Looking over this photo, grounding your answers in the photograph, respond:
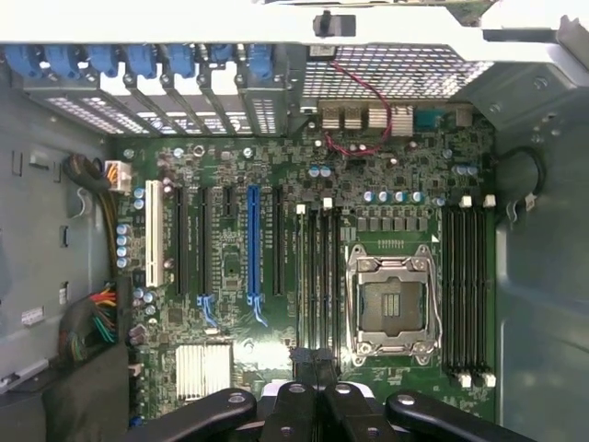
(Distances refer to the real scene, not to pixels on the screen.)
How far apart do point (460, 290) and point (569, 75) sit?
0.183 metres

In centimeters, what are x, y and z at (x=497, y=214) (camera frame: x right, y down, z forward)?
(17.5, -1.0, 31.0)

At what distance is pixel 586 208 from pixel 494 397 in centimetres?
18.6

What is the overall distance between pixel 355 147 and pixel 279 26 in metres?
0.154

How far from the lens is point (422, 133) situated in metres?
0.311

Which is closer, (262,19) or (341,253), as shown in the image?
(262,19)

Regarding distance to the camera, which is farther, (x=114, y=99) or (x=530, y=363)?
(x=530, y=363)

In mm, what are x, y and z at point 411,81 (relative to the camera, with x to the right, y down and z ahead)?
(79, -96, 240)

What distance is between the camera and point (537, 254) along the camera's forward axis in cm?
26.3

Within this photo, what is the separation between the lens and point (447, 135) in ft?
1.022

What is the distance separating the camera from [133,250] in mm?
304

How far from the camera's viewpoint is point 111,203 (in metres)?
0.297

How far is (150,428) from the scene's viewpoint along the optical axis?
0.259 feet

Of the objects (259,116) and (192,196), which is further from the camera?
(192,196)

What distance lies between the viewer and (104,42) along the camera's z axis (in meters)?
0.159

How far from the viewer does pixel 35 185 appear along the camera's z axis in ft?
0.711

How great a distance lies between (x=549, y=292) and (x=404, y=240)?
0.108 meters

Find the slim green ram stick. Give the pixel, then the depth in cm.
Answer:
(312,295), 30.4 cm
